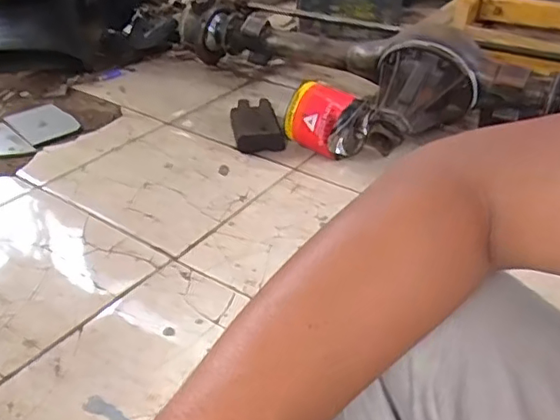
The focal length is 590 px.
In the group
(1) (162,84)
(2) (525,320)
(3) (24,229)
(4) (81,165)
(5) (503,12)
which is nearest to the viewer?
(2) (525,320)

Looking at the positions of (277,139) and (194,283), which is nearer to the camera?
(194,283)

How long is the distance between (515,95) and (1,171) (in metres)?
1.218

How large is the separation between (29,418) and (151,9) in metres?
1.863

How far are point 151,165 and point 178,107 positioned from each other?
36.9 cm

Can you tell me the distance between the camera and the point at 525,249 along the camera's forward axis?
0.261m

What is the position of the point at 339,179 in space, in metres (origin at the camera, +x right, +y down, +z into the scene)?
(0.137, -0.070, 1.353)

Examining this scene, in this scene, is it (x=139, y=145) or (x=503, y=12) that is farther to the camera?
(x=503, y=12)

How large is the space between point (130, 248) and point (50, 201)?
0.241 metres

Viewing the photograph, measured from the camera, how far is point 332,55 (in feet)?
5.211

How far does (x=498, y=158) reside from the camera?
27.5 cm

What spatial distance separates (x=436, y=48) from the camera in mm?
1377

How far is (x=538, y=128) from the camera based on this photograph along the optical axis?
0.276 metres

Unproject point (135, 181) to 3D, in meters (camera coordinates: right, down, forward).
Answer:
(-0.325, -0.065, 1.299)

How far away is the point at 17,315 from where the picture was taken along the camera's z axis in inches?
36.93

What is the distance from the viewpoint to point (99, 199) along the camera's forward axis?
48.54 inches

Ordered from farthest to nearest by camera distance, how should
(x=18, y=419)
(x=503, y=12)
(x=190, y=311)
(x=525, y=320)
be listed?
(x=503, y=12), (x=190, y=311), (x=18, y=419), (x=525, y=320)

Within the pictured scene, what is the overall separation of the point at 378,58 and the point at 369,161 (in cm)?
30.4

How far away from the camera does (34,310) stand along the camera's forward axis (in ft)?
3.106

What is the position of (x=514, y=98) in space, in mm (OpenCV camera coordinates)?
(554, -264, 1401)

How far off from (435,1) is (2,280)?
2.310 metres

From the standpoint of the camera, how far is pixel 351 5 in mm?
2022

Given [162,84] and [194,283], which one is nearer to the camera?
[194,283]
